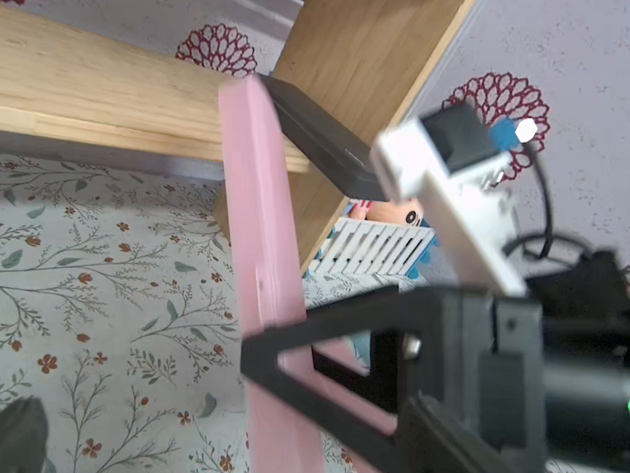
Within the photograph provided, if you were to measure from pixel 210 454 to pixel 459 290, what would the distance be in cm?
28.6

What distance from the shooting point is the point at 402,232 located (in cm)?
66.3

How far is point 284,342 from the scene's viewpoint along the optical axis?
158 millimetres

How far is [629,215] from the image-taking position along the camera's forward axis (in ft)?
2.313

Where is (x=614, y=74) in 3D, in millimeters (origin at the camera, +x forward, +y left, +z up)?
(701, -453, 242)

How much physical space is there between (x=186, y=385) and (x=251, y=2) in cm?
53.0

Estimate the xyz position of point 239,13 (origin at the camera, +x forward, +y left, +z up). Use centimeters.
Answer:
(58.3, 12.3, 33.5)

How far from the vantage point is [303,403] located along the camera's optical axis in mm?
152

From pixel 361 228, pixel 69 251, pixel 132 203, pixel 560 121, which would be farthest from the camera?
pixel 560 121

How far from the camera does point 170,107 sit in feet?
1.015

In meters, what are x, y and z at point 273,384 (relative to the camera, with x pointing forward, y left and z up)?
(0.156, 0.018, -0.053)

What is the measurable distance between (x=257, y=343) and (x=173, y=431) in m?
0.231

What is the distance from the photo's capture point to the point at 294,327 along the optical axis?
0.158m

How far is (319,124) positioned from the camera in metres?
0.390

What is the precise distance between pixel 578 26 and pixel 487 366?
779 mm

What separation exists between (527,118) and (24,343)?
832 mm

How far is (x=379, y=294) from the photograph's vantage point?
0.520 feet

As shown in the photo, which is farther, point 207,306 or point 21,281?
point 207,306

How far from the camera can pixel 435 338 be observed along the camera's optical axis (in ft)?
0.471

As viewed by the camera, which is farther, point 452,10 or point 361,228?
point 361,228

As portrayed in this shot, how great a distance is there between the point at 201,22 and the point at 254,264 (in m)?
0.529

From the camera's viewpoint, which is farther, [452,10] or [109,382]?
[452,10]

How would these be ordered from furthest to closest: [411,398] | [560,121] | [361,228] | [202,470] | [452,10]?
[560,121] → [361,228] → [452,10] → [202,470] → [411,398]
